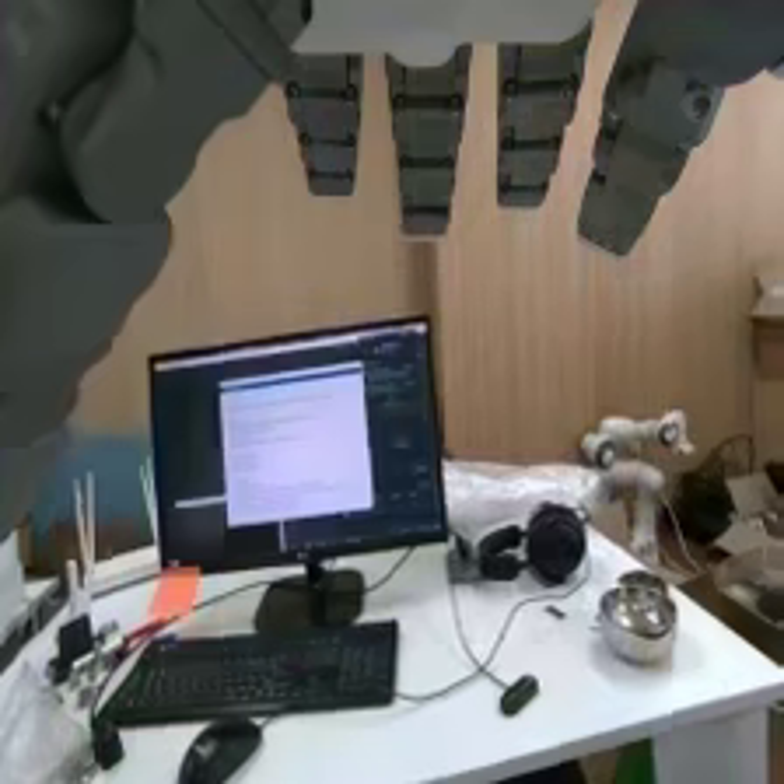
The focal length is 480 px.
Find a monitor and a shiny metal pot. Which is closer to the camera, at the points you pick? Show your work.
Monitor: at (299, 456), depth: about 91.3 cm
Shiny metal pot: at (638, 617), depth: about 71.6 cm
Depths: 71.6 < 91.3
Closer to the camera: shiny metal pot
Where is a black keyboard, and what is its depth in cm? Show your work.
Pixel: (253, 673)
Opposite edges: (121, 686), (393, 663)
Size in the image = sqrt((393 - 121)^2 + (686 - 663)^2) = 273 px
Real size: about 43.4 cm
Depth = focal length * real size / size in the image = 480 * 43.4 / 273 = 76.3 cm
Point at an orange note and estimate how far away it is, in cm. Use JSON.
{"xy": [173, 596], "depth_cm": 86.5}
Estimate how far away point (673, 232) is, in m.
2.838
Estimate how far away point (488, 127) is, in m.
2.498
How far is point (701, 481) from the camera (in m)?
2.872
